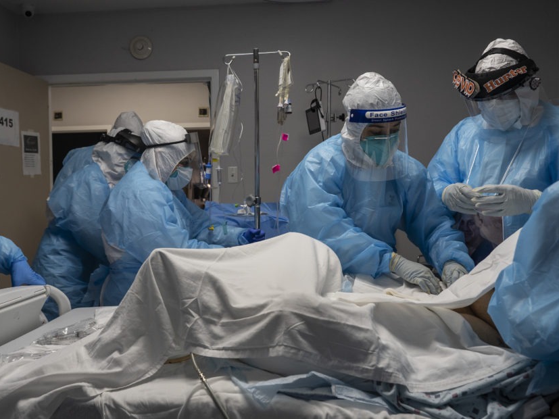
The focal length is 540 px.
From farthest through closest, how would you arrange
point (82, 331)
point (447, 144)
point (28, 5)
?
point (28, 5)
point (447, 144)
point (82, 331)

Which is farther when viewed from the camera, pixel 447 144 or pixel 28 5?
pixel 28 5

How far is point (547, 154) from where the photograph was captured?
2.44 metres

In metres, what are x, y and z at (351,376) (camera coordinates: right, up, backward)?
(0.18, -0.41, -1.36)

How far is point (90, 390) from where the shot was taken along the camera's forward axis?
4.45 feet

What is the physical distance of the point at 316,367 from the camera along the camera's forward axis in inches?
54.1

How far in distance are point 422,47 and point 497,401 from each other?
11.9ft

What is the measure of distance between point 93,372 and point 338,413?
623 millimetres

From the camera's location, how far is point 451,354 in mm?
1431

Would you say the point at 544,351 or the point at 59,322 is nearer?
the point at 544,351

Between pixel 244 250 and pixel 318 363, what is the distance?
49 cm

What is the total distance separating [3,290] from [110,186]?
1.53 meters

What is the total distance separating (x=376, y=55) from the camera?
14.6 ft

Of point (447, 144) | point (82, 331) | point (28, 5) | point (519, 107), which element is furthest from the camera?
point (28, 5)

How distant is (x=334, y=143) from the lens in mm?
2628

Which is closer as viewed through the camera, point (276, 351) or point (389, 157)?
point (276, 351)

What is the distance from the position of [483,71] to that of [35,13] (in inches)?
151

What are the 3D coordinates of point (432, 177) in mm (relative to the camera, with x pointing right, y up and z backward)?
(775, 164, -2832)

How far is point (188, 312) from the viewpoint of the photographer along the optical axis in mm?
1428

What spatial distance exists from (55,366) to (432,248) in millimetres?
1706

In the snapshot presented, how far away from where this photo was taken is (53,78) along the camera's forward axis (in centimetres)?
460

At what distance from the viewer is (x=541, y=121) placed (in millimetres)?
2488

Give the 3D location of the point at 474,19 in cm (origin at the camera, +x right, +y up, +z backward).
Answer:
(154, 150, -441)
